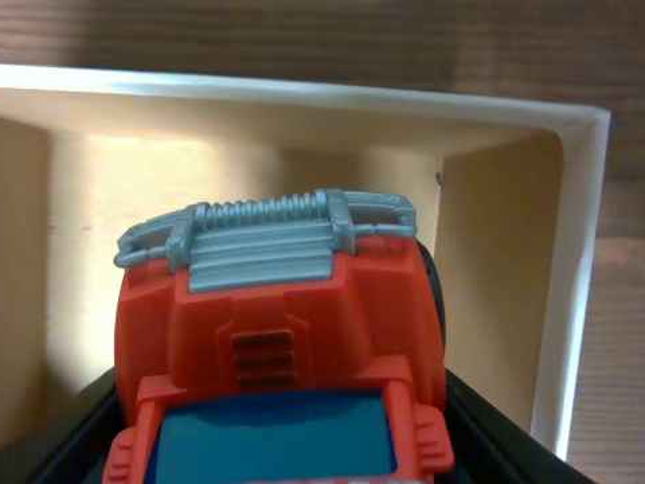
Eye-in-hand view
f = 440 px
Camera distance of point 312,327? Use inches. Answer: 2.7 inches from the camera.
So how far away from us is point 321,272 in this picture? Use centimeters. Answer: It's roughly 6.8 centimeters from the lens.
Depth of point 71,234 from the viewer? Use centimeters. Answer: Its depth is about 19.5 centimeters.
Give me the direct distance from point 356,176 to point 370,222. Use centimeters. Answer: About 12.4 centimeters.
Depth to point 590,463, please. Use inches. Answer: Point 590,463 sits about 8.9 inches away.
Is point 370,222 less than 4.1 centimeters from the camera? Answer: no
